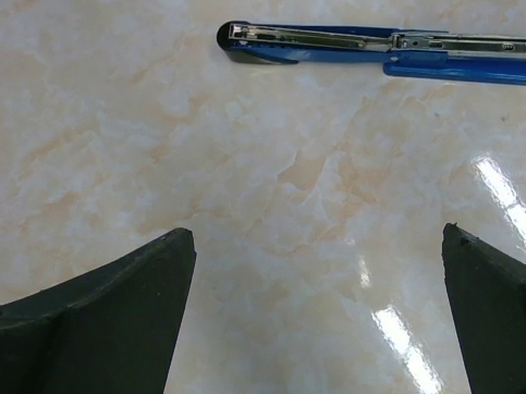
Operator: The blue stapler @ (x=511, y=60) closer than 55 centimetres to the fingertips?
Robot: Yes.
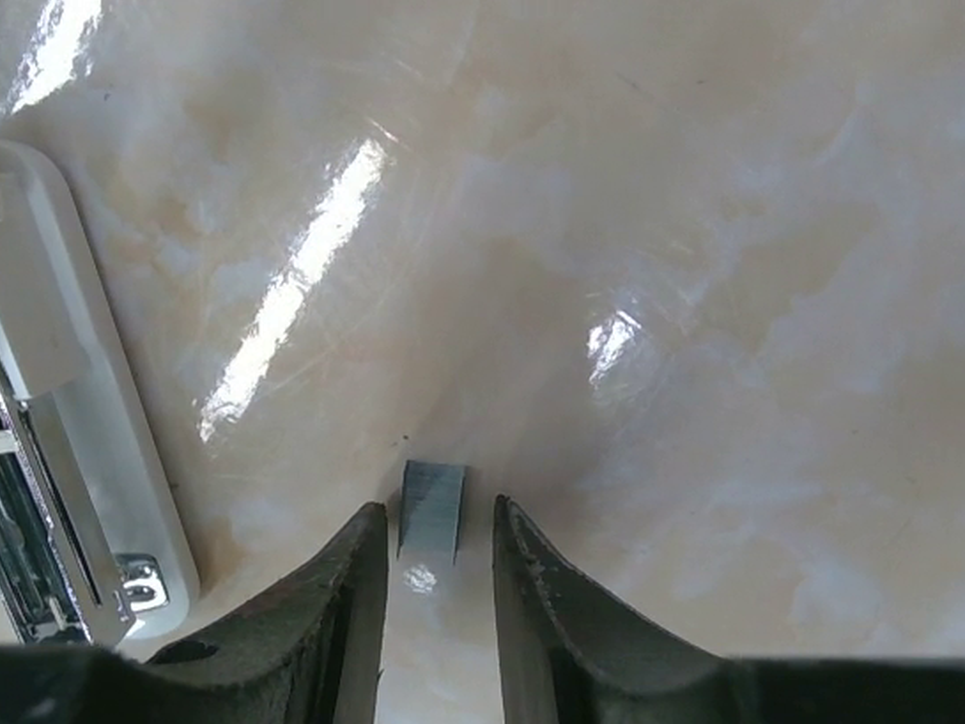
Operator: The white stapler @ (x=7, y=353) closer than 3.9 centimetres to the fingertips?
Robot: No.
